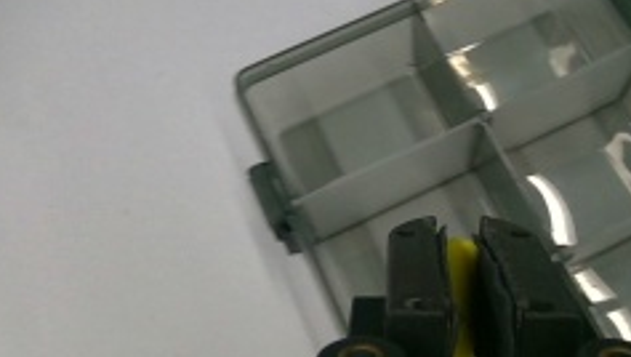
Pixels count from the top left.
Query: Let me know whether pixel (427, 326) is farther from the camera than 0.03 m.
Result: Yes
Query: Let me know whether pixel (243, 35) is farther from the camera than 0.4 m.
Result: No
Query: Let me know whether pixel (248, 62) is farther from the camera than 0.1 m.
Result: Yes
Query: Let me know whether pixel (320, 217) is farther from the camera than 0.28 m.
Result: No
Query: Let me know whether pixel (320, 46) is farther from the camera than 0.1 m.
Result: Yes
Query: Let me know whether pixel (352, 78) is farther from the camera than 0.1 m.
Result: Yes
